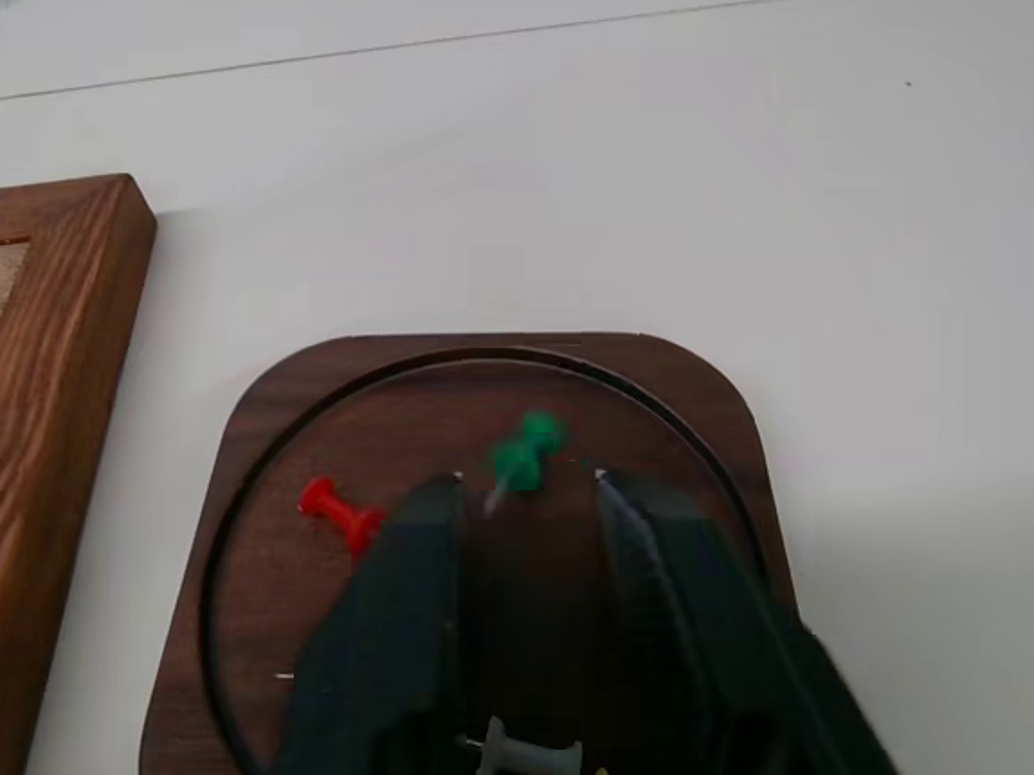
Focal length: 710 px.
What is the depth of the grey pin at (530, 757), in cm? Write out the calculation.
Physical size ≈ 1.3 cm
Opposite edges: (481, 748), (580, 767)
Apparent size = sqrt((580 - 481)^2 + (767 - 748)^2) = 101 px
Depth = focal length * physical size / apparent size = 710 * 1.3 / 101 = 9.1 cm
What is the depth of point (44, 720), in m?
0.111
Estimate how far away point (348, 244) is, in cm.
17.1
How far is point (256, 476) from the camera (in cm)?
12.1
